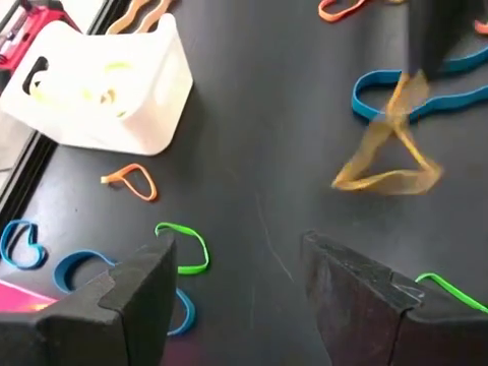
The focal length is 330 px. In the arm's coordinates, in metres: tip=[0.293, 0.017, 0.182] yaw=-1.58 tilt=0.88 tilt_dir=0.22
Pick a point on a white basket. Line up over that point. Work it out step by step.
White basket: at (103, 103)
Spot straight below the gripper: (285, 313)
Gap right in the image ≈ -0.200 m
Gap up in the image ≈ 0.261 m
Image right, in the arm's axes = (cos(yaw), sin(yaw)) = (cos(-1.58), sin(-1.58)) = (-0.009, -1.000)
Image up, in the arm's axes = (-sin(yaw), cos(yaw)) = (1.000, -0.009)
Move = gap right × image right + gap up × image up = -0.200 × (-0.009, -1.000) + 0.261 × (1.000, -0.009) = (0.263, 0.198) m
New position = tip + move = (0.293, 0.017) + (0.263, 0.198) = (0.556, 0.215) m
Length of the move = √(0.263² + 0.198²) = 0.329 m
Lined up before the move (within 0.02 m)? 0.329 ≥ 0.02, so no
